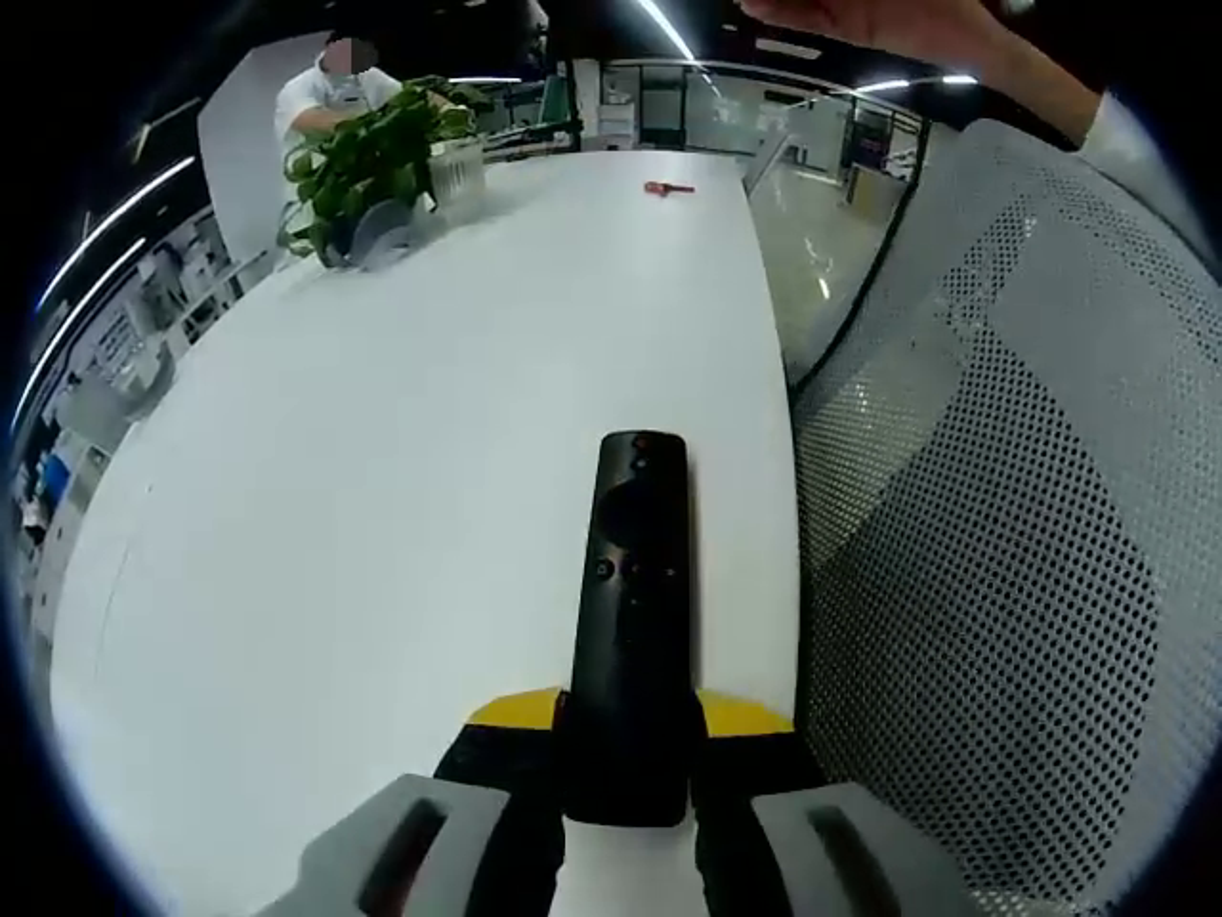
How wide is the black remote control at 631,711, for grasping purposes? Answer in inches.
1.4 inches
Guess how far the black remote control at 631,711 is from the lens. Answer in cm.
10.7 centimeters
